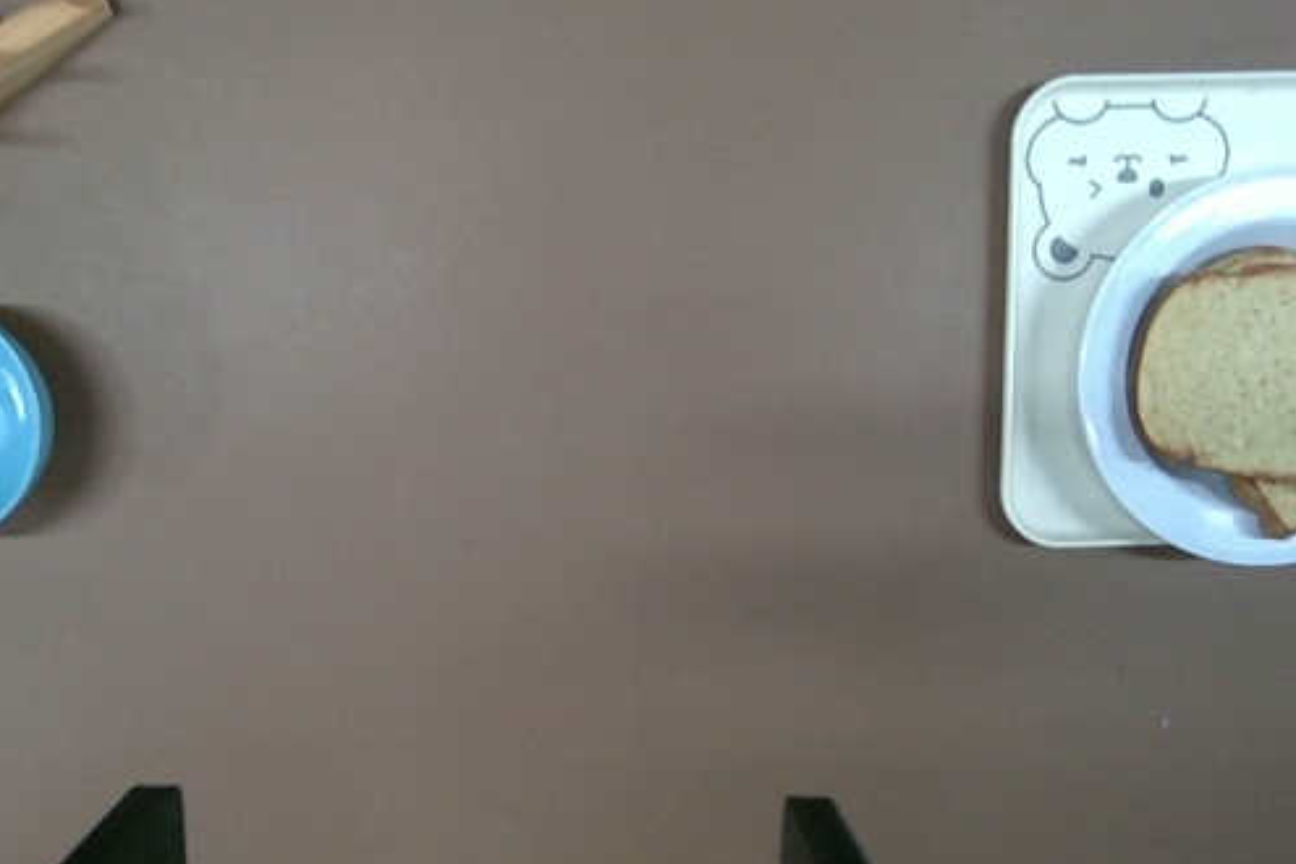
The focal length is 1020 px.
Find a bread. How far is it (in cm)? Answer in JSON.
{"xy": [1260, 362], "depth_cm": 52.7}
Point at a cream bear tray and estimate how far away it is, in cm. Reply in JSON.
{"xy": [1108, 147], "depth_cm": 57.6}
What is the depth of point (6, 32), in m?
0.54
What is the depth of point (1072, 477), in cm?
59.8
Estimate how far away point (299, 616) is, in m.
0.61
